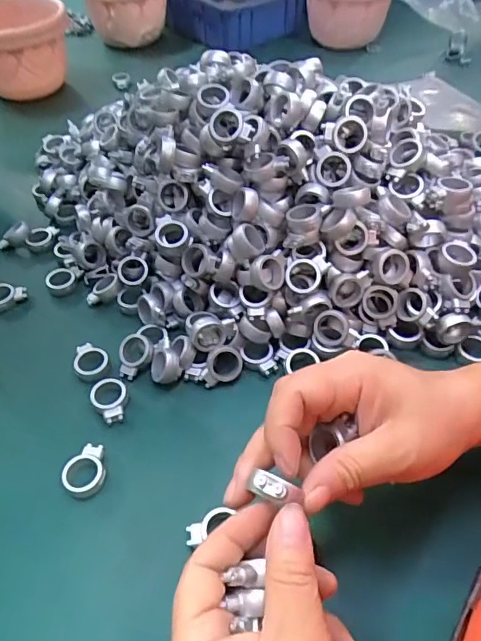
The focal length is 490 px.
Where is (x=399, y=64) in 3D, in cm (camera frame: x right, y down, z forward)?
(21.8, -35.1, 66.8)

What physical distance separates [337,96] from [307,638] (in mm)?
341

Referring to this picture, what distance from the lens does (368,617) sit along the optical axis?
265 millimetres

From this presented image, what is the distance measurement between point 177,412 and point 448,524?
18.8 cm

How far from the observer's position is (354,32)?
0.726 metres

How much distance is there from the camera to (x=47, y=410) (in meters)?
0.355

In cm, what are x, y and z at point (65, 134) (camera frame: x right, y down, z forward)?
(-21.4, -22.8, 59.4)

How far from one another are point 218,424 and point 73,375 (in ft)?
0.385

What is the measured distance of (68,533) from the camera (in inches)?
11.62

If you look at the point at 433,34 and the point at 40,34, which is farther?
the point at 433,34

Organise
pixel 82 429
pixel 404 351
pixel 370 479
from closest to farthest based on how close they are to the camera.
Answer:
pixel 370 479 → pixel 82 429 → pixel 404 351

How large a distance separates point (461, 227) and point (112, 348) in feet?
0.935

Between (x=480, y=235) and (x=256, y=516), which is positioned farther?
(x=480, y=235)

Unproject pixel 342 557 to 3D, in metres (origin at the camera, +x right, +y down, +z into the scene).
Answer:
(0.059, 0.138, 0.286)

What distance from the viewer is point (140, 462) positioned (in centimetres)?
32.7

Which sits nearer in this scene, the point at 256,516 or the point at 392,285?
the point at 256,516

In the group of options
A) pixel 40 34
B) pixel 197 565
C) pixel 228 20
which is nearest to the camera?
pixel 197 565

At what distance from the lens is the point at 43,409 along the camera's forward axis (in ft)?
1.170

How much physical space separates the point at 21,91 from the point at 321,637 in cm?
73.6

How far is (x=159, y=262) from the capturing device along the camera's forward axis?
15.76 inches

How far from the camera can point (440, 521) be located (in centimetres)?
29.9

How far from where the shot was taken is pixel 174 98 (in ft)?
1.281

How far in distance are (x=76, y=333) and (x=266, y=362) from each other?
157 millimetres
